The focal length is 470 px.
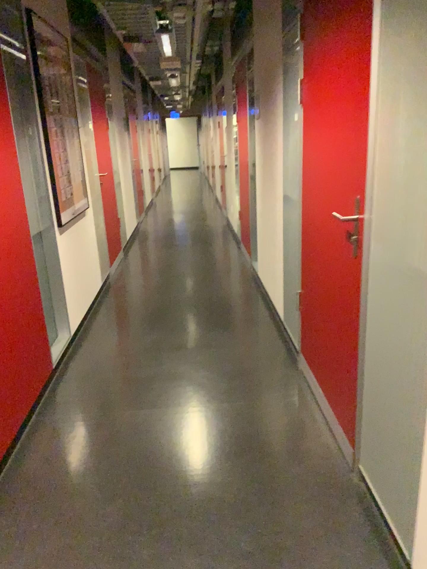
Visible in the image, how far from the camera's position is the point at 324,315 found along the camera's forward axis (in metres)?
2.23

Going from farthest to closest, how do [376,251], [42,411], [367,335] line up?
[42,411] > [367,335] > [376,251]

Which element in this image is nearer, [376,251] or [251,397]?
[376,251]

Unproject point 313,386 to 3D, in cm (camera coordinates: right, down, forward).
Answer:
(53, 56, 245)

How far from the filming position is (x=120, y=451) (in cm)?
219

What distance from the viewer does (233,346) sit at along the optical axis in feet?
10.5

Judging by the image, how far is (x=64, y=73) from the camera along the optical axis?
331cm

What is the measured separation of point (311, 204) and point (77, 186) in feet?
7.15

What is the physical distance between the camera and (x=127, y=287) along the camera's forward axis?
470 centimetres

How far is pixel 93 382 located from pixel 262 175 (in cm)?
225

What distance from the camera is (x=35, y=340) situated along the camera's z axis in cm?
249

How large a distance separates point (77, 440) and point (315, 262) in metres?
1.45

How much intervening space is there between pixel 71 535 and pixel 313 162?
6.11 ft

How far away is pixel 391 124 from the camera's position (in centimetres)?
136

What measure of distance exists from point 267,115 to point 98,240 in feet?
6.36

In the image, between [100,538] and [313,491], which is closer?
[100,538]

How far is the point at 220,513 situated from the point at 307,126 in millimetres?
1779

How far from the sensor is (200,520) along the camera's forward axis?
5.79 ft

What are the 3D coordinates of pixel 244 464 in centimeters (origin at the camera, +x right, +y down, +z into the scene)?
(14, 81, 206)

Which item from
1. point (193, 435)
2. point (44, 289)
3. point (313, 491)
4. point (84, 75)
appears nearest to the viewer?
point (313, 491)

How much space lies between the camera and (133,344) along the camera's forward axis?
3.33m

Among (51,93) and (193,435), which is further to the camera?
(51,93)

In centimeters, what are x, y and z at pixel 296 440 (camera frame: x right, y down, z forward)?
(39, 75, 219)
